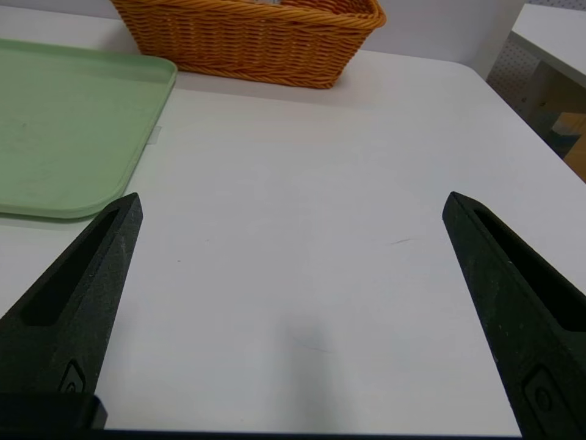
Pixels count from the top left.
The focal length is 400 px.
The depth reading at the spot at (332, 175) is 33.6 cm.
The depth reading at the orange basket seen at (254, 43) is 41.7 cm.
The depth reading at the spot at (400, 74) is 54.8 cm.
